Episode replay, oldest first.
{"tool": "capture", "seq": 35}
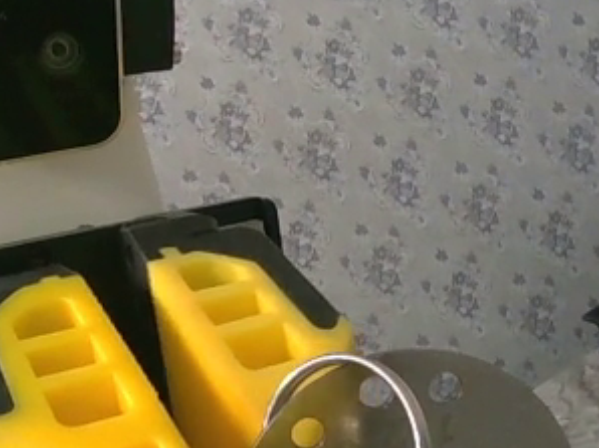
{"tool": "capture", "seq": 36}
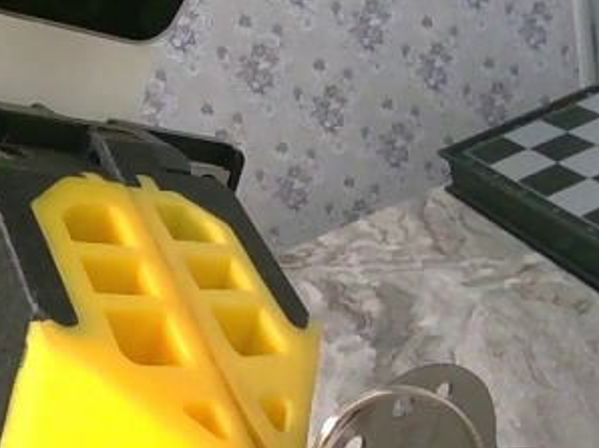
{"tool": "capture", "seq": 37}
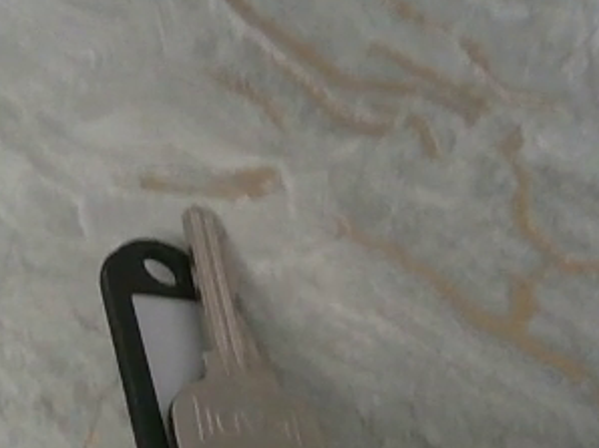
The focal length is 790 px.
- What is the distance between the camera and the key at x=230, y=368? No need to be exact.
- Relative to the camera, the key at x=230, y=368 sits at a depth of 11 centimeters.
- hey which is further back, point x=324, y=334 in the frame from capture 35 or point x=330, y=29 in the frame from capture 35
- From the camera's viewpoint, the farther of point x=324, y=334 in the frame from capture 35 and point x=330, y=29 in the frame from capture 35 is point x=330, y=29 in the frame from capture 35.
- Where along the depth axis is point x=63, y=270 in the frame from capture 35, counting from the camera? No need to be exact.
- The camera is separated from point x=63, y=270 in the frame from capture 35 by 15 centimeters.
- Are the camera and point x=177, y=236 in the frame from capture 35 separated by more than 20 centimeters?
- nope
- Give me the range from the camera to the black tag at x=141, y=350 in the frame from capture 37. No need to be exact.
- From the lens, the black tag at x=141, y=350 in the frame from capture 37 is about 11 centimeters away.
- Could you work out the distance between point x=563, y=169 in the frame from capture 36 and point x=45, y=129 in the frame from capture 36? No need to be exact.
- The Euclidean distance from point x=563, y=169 in the frame from capture 36 to point x=45, y=129 in the frame from capture 36 measures 60 centimeters.
